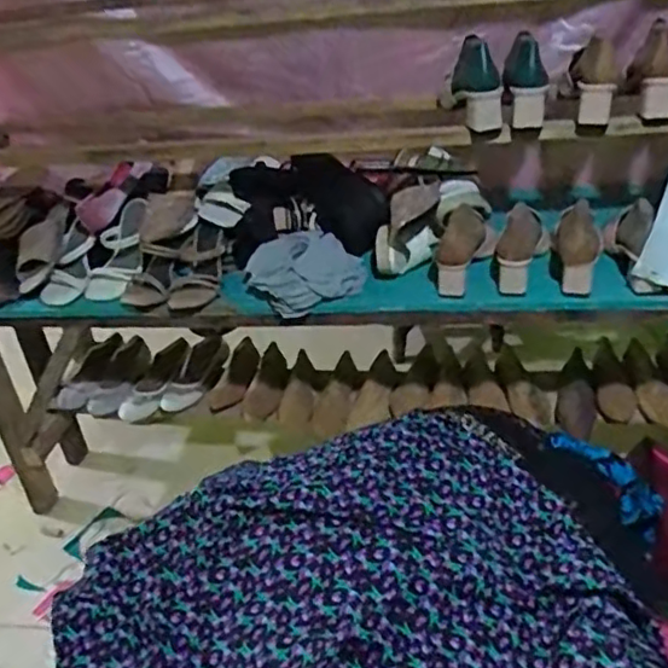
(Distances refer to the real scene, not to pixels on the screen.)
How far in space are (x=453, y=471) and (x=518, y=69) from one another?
63.3 cm

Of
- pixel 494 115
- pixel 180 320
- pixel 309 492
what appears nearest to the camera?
pixel 309 492

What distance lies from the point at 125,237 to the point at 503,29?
32.65 inches

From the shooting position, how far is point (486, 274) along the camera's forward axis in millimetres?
1216

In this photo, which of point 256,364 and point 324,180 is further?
point 256,364

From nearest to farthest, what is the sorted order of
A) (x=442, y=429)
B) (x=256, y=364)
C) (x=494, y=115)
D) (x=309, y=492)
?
(x=309, y=492) < (x=442, y=429) < (x=494, y=115) < (x=256, y=364)

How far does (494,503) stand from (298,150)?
83.5 cm

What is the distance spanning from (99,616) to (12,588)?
94.0 centimetres

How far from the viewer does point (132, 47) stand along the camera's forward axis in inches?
54.88

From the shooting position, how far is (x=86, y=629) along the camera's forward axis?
2.530ft

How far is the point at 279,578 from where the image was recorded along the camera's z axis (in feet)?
2.440

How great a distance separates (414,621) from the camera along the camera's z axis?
67.7 centimetres

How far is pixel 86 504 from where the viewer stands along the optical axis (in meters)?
1.779

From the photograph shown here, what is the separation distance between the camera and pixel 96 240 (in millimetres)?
1386

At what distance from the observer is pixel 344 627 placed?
670 millimetres

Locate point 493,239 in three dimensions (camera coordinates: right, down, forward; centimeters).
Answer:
(30.2, -17.9, 131.1)

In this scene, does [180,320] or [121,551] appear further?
[180,320]

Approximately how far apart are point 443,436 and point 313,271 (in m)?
0.451

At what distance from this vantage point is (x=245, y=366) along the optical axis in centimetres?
166.3

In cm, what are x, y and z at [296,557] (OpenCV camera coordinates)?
(-4.1, 24.3, 75.2)

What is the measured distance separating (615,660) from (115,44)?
1319 millimetres

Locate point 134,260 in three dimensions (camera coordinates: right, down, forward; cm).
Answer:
(-40.2, -14.9, 139.7)

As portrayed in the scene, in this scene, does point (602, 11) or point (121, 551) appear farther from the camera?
point (602, 11)
